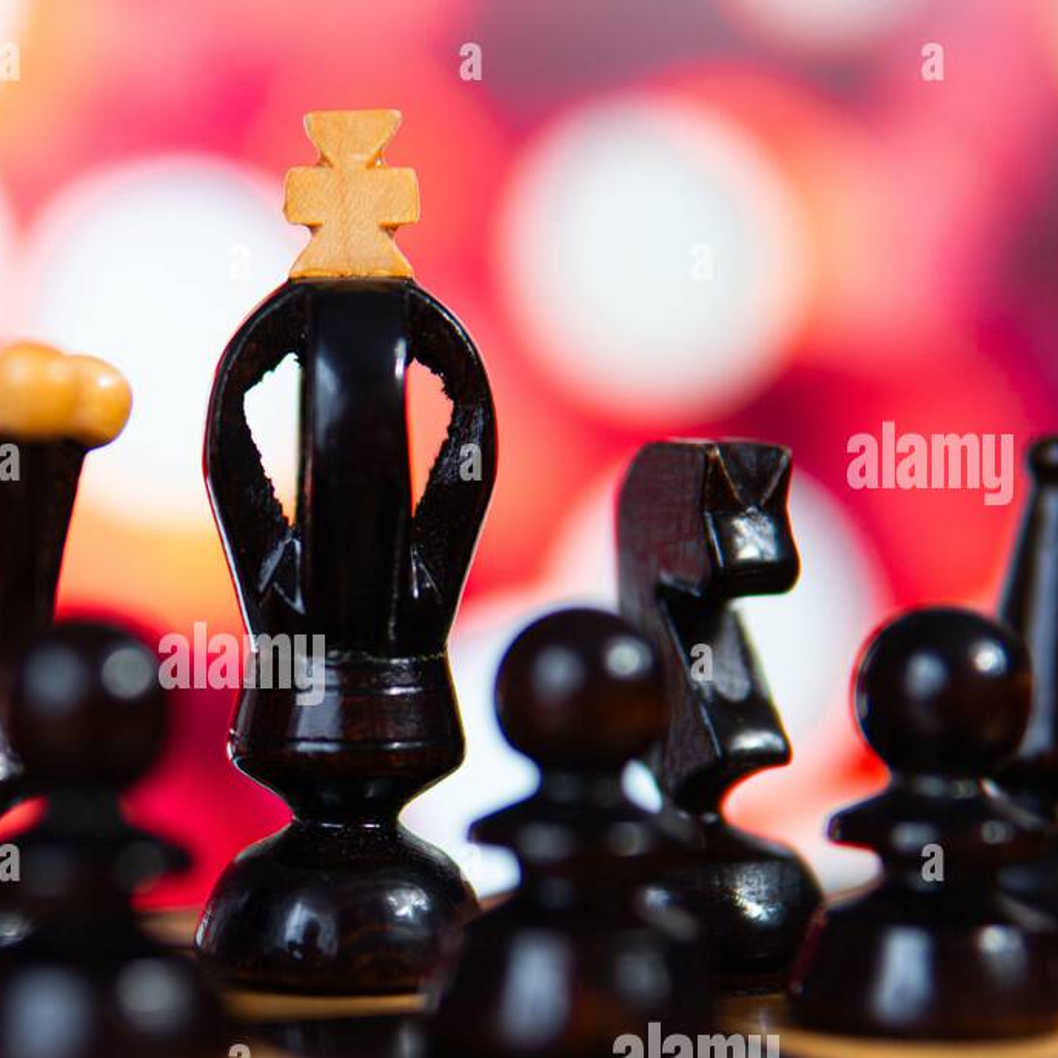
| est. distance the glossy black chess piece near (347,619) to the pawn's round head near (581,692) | 3.6 centimetres |
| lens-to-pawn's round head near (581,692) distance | 26.5 centimetres |
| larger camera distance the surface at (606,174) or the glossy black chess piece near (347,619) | The surface at (606,174) |
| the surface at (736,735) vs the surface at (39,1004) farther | The surface at (736,735) |
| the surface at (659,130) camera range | 39.4 centimetres |
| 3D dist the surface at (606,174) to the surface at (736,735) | 11.4 centimetres |
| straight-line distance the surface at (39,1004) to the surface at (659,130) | 18.4 centimetres |
